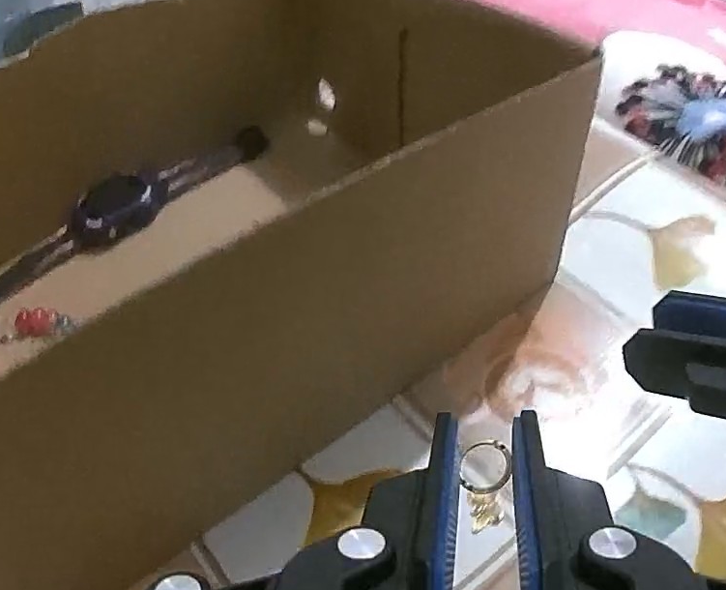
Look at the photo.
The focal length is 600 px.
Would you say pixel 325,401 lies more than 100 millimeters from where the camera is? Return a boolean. true
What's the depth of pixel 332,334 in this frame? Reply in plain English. The camera is 174 millimeters from pixel 332,334.
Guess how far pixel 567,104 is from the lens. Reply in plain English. It's about 182 millimeters away.
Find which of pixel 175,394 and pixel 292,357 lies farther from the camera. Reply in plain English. Looks like pixel 292,357.
